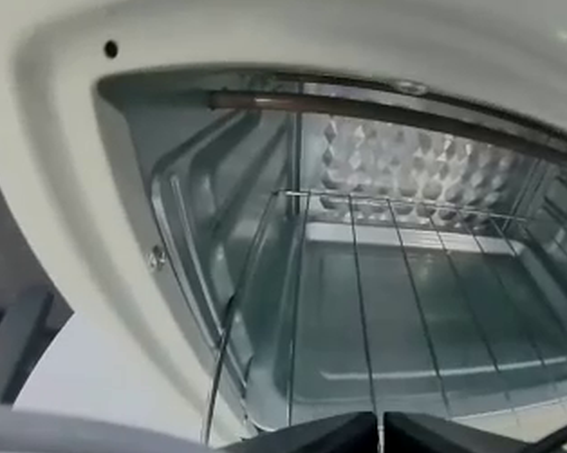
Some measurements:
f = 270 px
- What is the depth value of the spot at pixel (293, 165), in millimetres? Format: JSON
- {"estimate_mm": 302}
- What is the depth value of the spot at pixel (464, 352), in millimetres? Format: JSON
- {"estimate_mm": 161}
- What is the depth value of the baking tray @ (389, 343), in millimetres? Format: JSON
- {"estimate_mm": 181}
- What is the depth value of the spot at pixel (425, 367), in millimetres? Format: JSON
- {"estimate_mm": 157}
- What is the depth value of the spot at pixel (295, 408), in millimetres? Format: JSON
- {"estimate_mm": 139}
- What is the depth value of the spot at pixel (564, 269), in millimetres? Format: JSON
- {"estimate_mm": 189}
